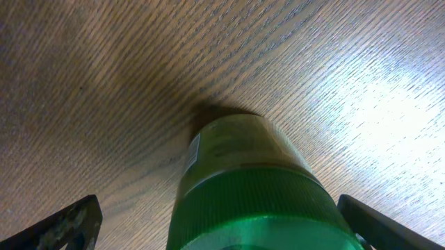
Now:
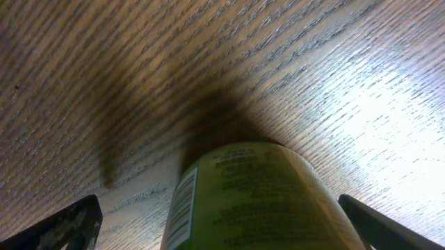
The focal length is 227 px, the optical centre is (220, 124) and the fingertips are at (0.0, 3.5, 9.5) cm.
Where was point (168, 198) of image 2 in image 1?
[182, 164]
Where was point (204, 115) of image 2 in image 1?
[204, 99]
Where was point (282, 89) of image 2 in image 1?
[255, 77]
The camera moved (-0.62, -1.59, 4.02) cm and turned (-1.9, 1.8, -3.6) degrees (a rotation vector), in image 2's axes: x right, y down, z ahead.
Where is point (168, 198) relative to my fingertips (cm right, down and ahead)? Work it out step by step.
In image 1: (182, 164)
Lens distortion: small
Corrected for the turn = (182, 164) rotated by (1.9, -1.8, 3.6) degrees = (173, 154)
Shift in y = 154 - 198 = -44 px
Pixels from centre = 154 - 124 = 30 px
Depth = (focal length · move down - pixels from centre · move ahead) / shift = (227 · (-1.59) - 30 · 4.02) / (-44) = (-360.93 - 120.6) / (-44) = -481.53 / (-44) = 10.9 cm
Right of the camera = (x - centre x) · depth / focal length = (168 - 220) · 10.9 / 227 = -2.5 cm
Down from the camera = (y - centre y) · depth / focal length = (198 - 124) · 10.9 / 227 = 3.6 cm
From the fingertips = (right, down, depth) - fingertips = (-2.5, 3.6, 10.9) - (0.0, 3.5, 9.5) = (-2.5, 0.1, 1.4) cm
If I closed now, would that point be between the fingertips? maybe
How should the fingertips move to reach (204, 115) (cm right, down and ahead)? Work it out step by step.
In image 1: (204, 99)
Lens distortion: small
Corrected for the turn = (204, 99) rotated by (1.9, -1.8, 3.6) degrees = (199, 90)
Shift in y = 90 - 115 = -25 px
Pixels from centre = 90 - 124 = -34 px
Depth = (focal length · move down - pixels from centre · move ahead) / shift = (227 · (-1.59) - (-34) · 4.02) / (-25) = (-360.93 - (-136.68)) / (-25) = -224.25 / (-25) = 9.0 cm
Right of the camera = (x - centre x) · depth / focal length = (204 - 220) · 9.0 / 227 = -0.6 cm
Down from the camera = (y - centre y) · depth / focal length = (115 - 124) · 9.0 / 227 = -0.4 cm
From the fingertips = (right, down, depth) - fingertips = (-0.6, -0.4, 9.0) - (0.0, 3.5, 9.5) = (-0.6, -3.9, -0.5) cm
If I closed now, would that point be between the fingertips? no
